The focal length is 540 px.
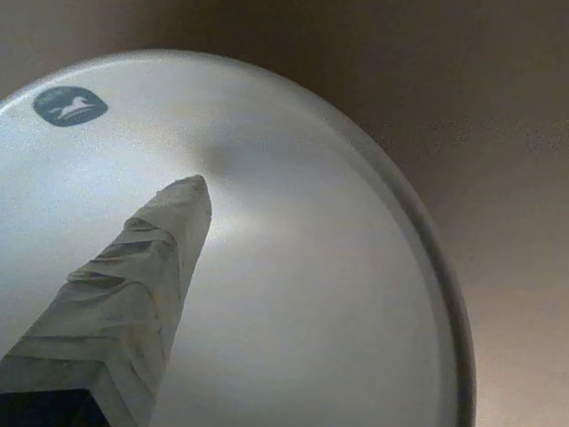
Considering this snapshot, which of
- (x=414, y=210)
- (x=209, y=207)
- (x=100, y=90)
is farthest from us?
(x=209, y=207)

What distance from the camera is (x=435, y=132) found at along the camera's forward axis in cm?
15.1

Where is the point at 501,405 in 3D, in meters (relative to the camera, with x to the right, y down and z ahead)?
(0.060, 0.053, 0.141)

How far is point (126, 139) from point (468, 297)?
0.318 feet

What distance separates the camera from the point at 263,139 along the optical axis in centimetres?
12.0

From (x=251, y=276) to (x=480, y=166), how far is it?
7.0 centimetres

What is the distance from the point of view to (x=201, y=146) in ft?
0.42

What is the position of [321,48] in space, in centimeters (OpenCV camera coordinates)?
(1.1, -4.9, 16.0)

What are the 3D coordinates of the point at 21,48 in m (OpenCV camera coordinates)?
(-0.082, -0.052, 0.185)

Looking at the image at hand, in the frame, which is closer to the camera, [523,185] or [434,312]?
[434,312]

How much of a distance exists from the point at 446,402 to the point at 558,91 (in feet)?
0.31

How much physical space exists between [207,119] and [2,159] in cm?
4.3

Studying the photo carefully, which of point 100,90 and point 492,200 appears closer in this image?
point 100,90

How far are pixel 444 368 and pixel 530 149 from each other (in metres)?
0.08

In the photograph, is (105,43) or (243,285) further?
(105,43)

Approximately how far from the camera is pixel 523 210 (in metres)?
0.14

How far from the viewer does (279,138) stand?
118mm

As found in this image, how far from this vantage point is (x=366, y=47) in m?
0.16

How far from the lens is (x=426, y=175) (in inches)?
5.95

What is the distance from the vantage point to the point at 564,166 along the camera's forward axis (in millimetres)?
139

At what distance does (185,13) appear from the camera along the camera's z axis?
169mm

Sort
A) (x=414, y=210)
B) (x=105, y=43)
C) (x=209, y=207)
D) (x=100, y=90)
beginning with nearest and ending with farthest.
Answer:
(x=414, y=210), (x=100, y=90), (x=209, y=207), (x=105, y=43)

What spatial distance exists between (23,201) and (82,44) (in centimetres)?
6.9
